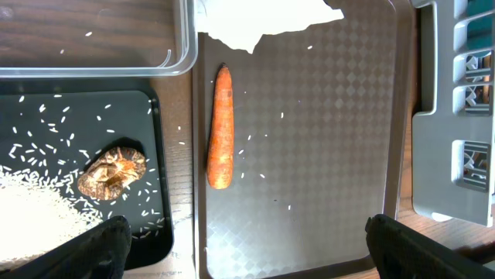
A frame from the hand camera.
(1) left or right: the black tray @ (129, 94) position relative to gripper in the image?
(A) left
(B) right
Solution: A
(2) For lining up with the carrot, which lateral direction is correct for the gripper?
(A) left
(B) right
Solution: A
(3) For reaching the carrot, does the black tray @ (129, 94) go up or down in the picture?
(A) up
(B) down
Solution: B
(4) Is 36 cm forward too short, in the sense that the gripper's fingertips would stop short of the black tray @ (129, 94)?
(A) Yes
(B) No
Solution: B
